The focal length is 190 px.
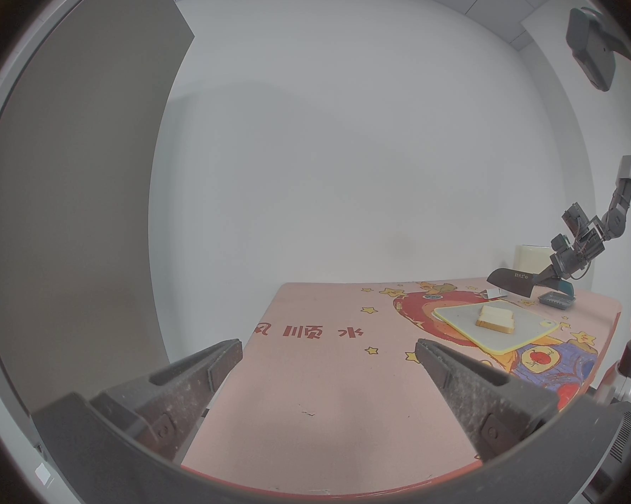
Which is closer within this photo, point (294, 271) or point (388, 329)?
point (388, 329)

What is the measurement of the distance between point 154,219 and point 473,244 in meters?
1.32

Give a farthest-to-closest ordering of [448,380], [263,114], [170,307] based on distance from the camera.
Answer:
1. [170,307]
2. [263,114]
3. [448,380]

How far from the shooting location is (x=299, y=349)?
257 millimetres

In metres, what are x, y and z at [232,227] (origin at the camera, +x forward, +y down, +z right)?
(0.609, -0.084, -0.285)

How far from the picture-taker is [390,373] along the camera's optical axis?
0.638 feet

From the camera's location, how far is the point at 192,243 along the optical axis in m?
0.61

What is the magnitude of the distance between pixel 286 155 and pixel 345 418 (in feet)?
2.25

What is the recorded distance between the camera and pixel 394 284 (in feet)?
1.98

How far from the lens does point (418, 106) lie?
23.10 inches

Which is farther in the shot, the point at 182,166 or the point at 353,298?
the point at 182,166

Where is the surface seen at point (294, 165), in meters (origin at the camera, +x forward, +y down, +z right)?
(0.600, -0.296, -0.073)

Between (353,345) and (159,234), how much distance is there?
0.77 metres

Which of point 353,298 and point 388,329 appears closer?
point 388,329

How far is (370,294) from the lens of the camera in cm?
50.9

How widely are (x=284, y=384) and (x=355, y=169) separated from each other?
0.64 metres

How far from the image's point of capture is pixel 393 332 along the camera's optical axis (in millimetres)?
297

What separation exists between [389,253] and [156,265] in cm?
90.2

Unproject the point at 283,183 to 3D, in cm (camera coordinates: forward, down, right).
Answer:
(60.5, -23.1, -11.0)

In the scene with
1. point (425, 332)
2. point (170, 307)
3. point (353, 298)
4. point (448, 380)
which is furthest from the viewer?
point (170, 307)

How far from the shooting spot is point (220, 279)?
62.1 centimetres

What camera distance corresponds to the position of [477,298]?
41.5 centimetres

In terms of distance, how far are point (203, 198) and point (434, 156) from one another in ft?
2.94
